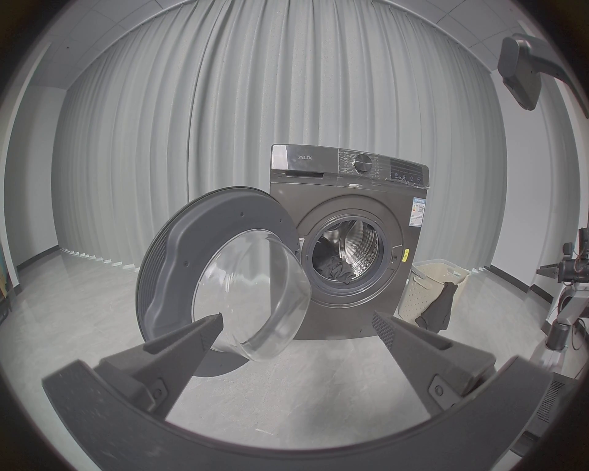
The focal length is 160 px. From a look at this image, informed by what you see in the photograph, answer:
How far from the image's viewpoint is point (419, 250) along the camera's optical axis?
1.14 meters

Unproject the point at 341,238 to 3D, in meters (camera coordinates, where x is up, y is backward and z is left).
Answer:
(-0.020, -0.836, -0.254)

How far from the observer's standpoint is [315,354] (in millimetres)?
619

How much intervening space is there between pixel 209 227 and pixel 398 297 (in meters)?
0.78

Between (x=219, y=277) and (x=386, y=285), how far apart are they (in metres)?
0.64

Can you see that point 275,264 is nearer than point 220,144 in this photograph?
Yes

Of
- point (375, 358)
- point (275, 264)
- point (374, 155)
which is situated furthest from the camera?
point (375, 358)

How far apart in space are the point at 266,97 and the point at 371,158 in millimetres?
861

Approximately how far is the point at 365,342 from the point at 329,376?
0.27 m

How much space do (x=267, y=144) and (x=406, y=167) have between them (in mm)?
795

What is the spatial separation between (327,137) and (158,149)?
120.7cm

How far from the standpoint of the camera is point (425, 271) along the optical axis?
2.689ft

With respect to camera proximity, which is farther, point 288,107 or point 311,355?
point 288,107

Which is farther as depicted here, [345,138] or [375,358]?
[345,138]

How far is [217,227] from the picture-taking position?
243mm

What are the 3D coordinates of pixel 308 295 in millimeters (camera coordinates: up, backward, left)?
(-160, -401, -38)

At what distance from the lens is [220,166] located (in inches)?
37.11

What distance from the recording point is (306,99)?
822 millimetres

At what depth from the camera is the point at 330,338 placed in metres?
0.68

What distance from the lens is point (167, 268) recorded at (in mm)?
186

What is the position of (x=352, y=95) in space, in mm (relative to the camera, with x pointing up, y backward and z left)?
(973, -845, -406)

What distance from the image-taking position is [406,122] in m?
0.89

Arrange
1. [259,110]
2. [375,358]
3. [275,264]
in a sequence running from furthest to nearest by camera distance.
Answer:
[259,110] > [375,358] > [275,264]
